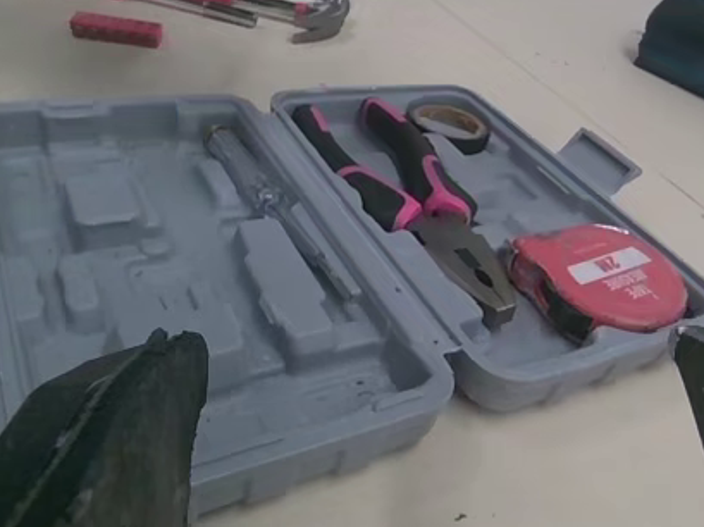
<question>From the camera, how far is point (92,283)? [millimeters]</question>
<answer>215 millimeters.</answer>
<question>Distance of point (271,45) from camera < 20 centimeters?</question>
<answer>No.</answer>
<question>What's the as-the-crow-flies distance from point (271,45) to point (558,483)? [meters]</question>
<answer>0.329 meters.</answer>
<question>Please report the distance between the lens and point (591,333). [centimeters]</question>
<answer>23.3 centimeters.</answer>
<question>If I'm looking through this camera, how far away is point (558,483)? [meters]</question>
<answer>0.198 meters.</answer>
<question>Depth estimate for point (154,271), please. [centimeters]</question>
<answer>23.3 centimeters.</answer>
